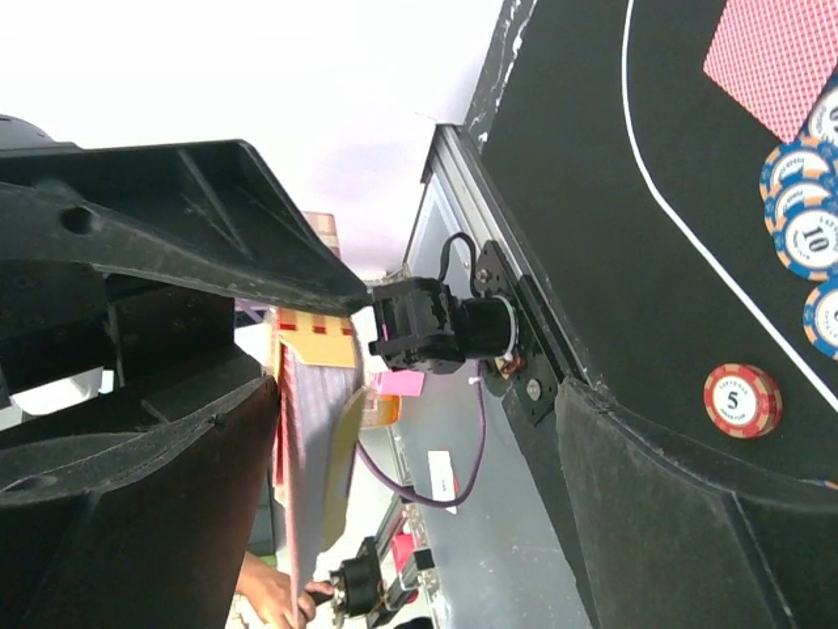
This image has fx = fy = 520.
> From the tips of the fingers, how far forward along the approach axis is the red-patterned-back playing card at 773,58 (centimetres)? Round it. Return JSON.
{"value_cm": 18}
